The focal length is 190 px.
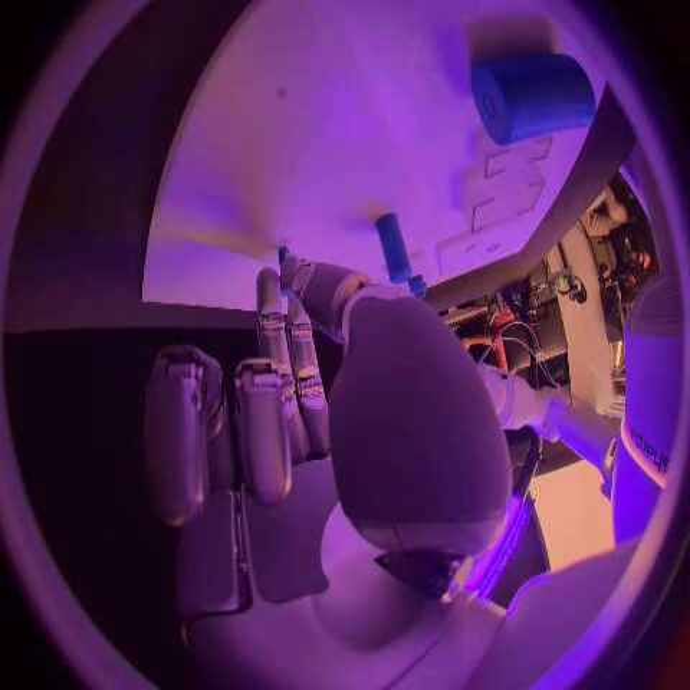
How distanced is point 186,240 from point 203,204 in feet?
0.101

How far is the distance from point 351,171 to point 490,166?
9.3 cm

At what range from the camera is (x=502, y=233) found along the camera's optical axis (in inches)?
7.21

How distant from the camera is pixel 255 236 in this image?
0.124 m

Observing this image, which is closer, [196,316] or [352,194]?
[352,194]

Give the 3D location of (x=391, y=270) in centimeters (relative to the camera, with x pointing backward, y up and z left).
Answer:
(-12.0, 3.7, -3.3)

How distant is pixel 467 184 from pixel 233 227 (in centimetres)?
17.3

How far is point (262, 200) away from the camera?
0.099m

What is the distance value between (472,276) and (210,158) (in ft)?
1.456

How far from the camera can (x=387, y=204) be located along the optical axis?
0.422 feet

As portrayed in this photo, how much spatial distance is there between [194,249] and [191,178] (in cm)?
5.3

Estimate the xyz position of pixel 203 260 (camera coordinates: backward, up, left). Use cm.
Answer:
(-12.4, 5.1, 10.8)

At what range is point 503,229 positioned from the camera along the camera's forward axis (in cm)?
17.3

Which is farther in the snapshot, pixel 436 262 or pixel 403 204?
pixel 436 262

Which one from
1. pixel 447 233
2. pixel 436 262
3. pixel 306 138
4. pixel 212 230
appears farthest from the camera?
pixel 436 262

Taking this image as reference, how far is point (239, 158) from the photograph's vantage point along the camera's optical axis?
0.228 ft

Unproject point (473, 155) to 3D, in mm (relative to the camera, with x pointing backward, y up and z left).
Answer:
(-89, 101, -89)

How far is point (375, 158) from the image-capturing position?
9.1 centimetres

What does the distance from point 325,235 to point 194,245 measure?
100mm

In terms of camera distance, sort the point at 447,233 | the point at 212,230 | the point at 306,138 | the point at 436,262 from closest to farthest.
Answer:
the point at 306,138 < the point at 212,230 < the point at 447,233 < the point at 436,262

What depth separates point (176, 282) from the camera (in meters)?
0.129

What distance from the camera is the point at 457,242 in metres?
0.192
